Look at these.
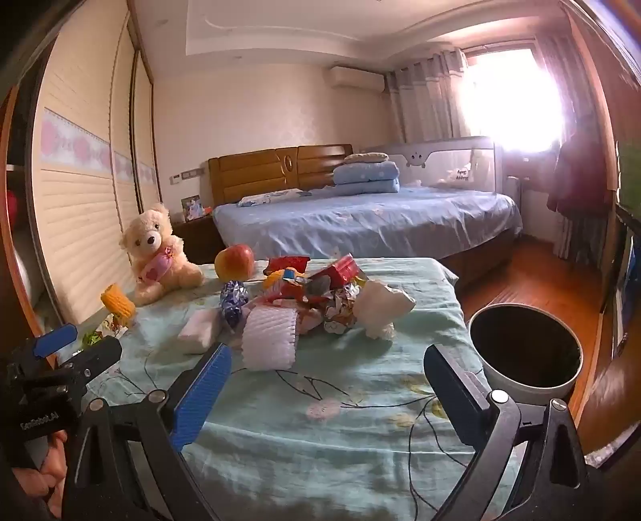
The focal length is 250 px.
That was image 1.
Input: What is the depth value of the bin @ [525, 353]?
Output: 0.317 m from the camera.
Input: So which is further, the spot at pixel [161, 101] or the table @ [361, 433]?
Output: Looks like the spot at pixel [161, 101].
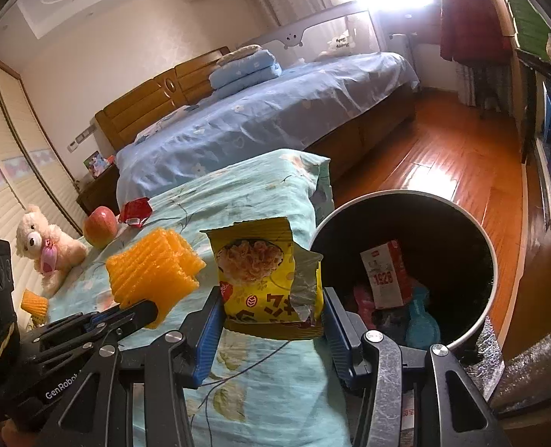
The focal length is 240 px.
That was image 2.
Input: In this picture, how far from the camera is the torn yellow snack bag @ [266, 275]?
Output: Estimated at 0.102 m.
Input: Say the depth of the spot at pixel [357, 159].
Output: It's roughly 1.063 m from the lens.
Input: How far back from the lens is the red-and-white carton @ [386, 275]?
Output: Approximately 0.268 m.
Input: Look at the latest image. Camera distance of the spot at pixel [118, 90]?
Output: Its depth is about 1.720 m.
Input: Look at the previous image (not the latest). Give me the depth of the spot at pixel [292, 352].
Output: I'd estimate 0.250 m.
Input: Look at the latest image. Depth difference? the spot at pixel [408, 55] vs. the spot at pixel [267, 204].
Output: Something like 1.116 m.
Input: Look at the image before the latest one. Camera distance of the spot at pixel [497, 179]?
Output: The spot at pixel [497, 179] sits about 1.443 m away.
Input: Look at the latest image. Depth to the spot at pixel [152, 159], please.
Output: That's 0.597 m.
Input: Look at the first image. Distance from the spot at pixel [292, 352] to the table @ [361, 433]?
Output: About 0.112 m, straight-line.
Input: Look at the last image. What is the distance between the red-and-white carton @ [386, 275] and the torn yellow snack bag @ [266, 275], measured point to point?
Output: Close to 0.224 m.
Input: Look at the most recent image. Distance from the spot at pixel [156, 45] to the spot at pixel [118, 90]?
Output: About 0.671 m.
